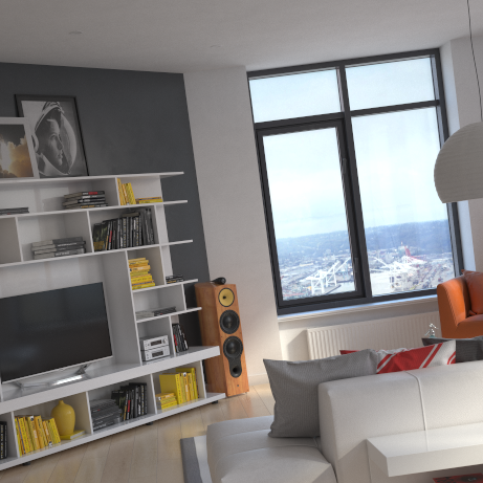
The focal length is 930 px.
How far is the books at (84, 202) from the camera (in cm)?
753.0
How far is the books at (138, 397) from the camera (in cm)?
768.8
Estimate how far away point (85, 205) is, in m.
7.51
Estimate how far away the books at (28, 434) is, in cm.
683.4
